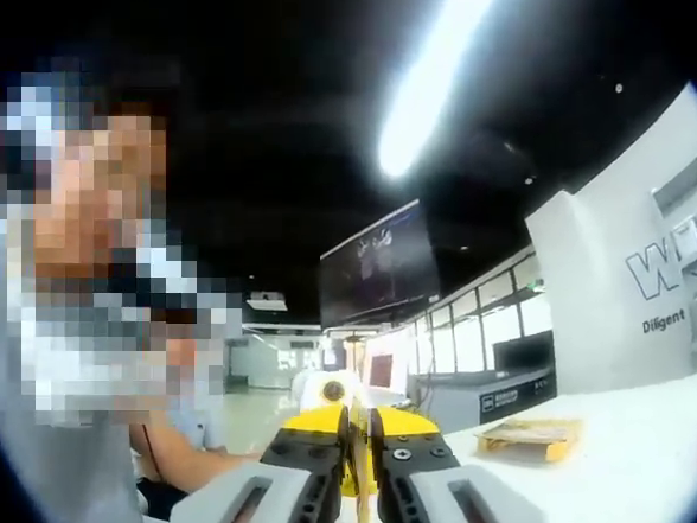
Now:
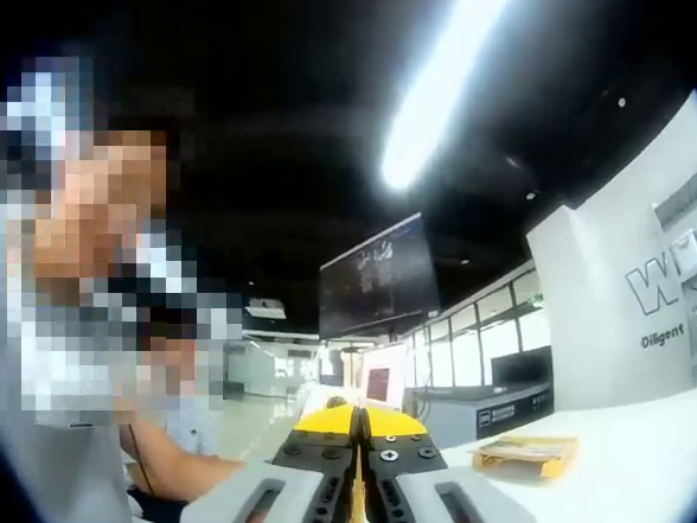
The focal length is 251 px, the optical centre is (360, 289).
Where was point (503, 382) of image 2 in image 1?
[505, 367]
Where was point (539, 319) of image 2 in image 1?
[540, 304]
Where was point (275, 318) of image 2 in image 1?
[277, 310]
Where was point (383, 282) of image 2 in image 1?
[383, 270]
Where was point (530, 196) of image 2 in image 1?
[528, 181]
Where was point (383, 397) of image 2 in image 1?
[387, 384]
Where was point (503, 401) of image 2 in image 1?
[505, 386]
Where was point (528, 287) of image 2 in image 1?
[528, 272]
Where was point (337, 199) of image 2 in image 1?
[334, 189]
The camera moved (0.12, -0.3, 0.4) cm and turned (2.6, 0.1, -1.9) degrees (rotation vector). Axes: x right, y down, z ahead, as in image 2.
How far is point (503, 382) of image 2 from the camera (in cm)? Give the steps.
Match in image 1: (505, 367)
Lens distortion: too large to triangulate
Estimated depth ≈ 326.7 cm
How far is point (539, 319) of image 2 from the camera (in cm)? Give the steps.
Match in image 1: (540, 304)
Lens distortion: too large to triangulate
Estimated depth ≈ 297.3 cm
